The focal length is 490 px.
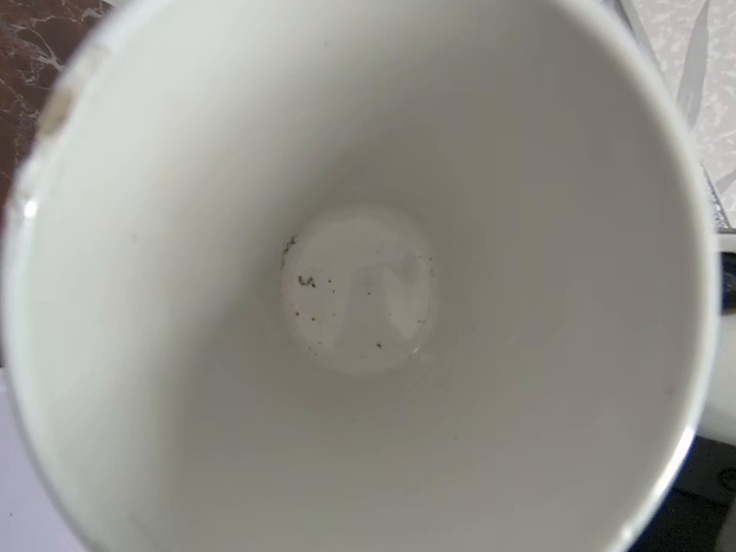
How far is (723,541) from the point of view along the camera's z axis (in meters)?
0.122

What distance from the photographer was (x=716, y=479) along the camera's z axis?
17.5cm

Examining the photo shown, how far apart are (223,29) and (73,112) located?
0.75 inches

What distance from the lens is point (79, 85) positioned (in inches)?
2.06

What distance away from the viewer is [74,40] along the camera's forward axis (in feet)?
1.230

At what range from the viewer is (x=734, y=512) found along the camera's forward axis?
0.436 feet

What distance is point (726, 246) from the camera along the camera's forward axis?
18.0cm

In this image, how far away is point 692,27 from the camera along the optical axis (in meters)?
0.636

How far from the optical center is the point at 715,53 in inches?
24.49

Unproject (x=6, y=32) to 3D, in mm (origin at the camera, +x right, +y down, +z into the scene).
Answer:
(-242, -151, 331)

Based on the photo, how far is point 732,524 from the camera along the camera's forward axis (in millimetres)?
127

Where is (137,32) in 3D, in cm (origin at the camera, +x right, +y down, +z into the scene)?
(-2.5, -2.4, 5.3)

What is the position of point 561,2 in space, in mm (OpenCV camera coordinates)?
(21, -28, 56)
